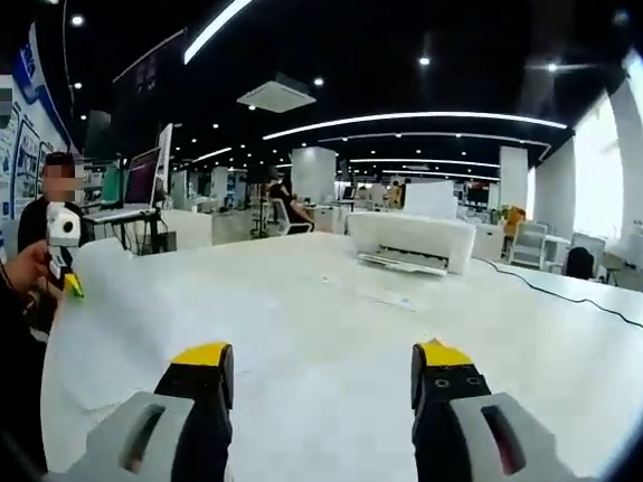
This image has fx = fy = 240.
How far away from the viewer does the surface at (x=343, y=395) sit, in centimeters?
Maybe 20.1 centimetres.
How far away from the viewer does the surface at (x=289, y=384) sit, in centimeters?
Looks like 21.3 centimetres.
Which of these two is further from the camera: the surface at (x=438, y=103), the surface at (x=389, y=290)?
The surface at (x=438, y=103) is further.
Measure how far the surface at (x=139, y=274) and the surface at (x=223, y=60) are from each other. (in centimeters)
319.3 centimetres
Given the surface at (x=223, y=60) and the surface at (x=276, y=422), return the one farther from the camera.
The surface at (x=223, y=60) lies farther out.
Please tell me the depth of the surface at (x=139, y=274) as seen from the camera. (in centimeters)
Maybe 46.1 centimetres.
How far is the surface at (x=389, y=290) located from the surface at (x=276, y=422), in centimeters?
Somewhere around 39.4 centimetres.
